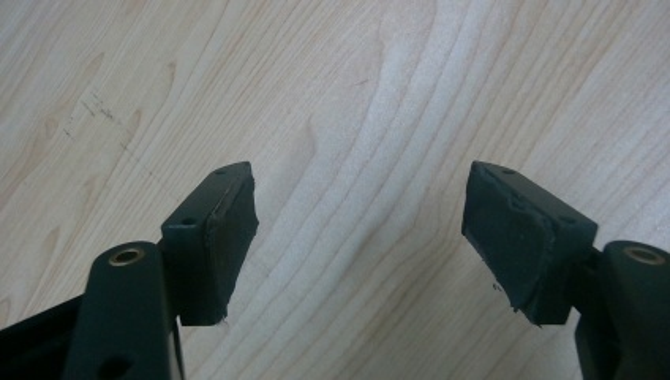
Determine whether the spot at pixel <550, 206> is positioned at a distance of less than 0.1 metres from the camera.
yes
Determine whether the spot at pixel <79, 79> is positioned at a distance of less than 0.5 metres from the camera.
yes
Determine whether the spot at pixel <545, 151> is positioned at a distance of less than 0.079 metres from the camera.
no
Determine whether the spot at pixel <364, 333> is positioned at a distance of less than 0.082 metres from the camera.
no
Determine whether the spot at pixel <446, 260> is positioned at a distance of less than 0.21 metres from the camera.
yes
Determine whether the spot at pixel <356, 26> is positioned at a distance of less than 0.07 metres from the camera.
no
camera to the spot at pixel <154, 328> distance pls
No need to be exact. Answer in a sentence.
As far as I can tell, the spot at pixel <154, 328> is 0.05 metres from the camera.
